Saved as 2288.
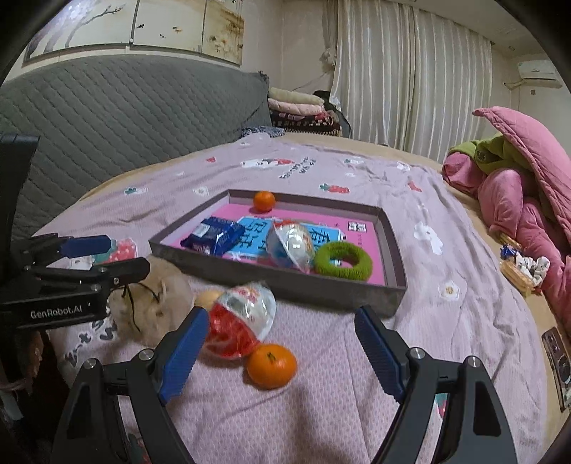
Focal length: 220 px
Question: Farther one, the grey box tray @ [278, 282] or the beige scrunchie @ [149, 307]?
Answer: The grey box tray.

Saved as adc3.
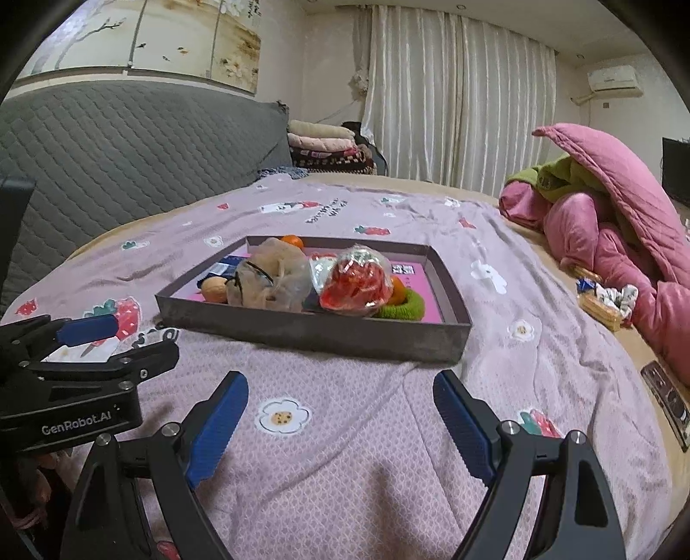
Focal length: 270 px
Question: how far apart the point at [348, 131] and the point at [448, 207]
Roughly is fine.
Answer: 143 centimetres.

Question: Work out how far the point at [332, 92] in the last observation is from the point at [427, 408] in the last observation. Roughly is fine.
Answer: 309 centimetres.

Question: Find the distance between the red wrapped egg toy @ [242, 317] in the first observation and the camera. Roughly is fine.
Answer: 15 centimetres.

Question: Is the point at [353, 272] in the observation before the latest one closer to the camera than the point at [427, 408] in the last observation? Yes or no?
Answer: No.

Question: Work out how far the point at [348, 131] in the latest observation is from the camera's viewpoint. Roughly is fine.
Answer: 174 centimetres.

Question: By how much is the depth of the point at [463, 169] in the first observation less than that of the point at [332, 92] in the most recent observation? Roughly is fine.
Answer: 154 centimetres.

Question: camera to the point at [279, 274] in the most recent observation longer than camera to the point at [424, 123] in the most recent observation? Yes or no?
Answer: No.

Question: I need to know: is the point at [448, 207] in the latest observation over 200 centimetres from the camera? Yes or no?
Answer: No.

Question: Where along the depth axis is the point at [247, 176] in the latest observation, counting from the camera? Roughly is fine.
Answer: 125 centimetres.

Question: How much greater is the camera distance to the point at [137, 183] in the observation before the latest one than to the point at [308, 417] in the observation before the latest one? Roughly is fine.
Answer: 40 centimetres.

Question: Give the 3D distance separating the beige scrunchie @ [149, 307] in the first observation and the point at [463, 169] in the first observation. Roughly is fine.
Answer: 109 centimetres.

